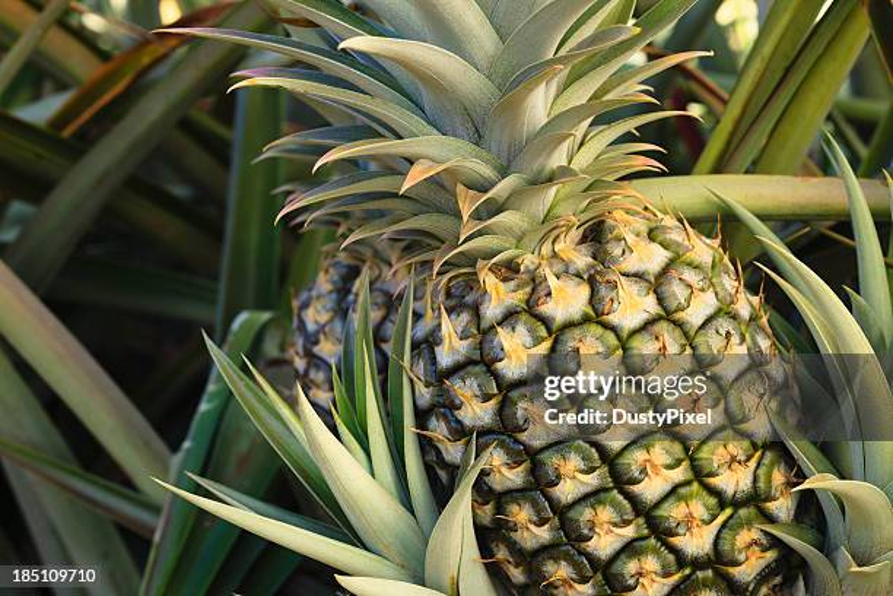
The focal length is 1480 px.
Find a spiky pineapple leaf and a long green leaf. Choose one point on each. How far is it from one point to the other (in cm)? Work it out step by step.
Spiky pineapple leaf: pixel (409, 415), depth ~ 44.8 cm
Long green leaf: pixel (299, 539), depth ~ 42.2 cm
Difference across the image ~ 4.5 cm
Depth difference = 44.8 - 42.2 = 2.6 cm
Distance = sqrt(difference across the image**2 + depth difference**2) = sqrt(4.5**2 + 2.6**2) = 5.2 cm
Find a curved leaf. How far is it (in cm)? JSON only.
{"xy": [311, 57], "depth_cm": 43.4}
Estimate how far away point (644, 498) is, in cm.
43.2
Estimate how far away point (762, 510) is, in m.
0.441
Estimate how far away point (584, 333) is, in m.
0.434
